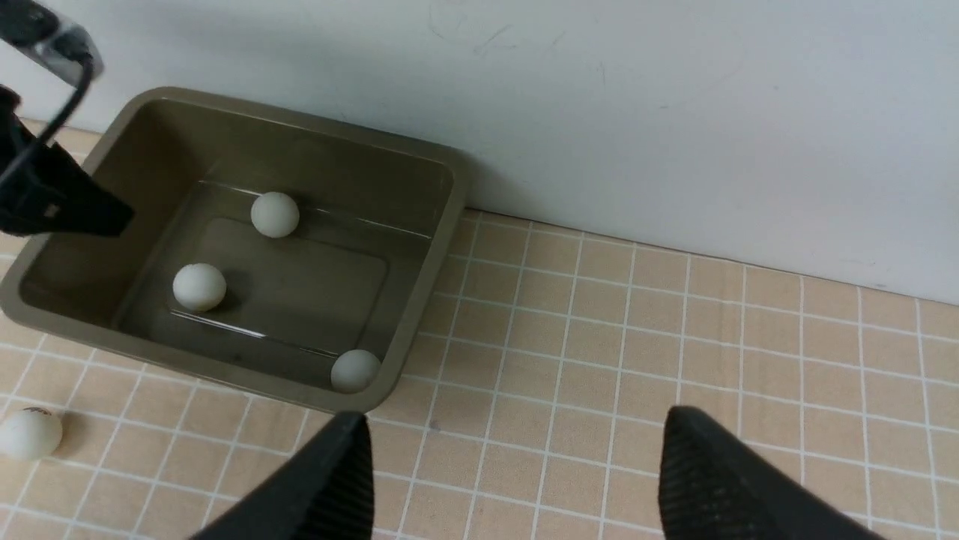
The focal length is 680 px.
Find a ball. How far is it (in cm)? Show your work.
Location: (274, 212)
Edge pixels: (253, 225), (295, 204)
Size in the image = √((295 - 253)² + (225 - 204)²) = 47 px
True size ≈ 4.0 cm
Distance from the camera = focal length × true size / size in the image = 680 × 4.0 / 47 = 57.9 cm
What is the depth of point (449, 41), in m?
0.467
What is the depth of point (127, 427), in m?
0.538
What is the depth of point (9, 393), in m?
0.553
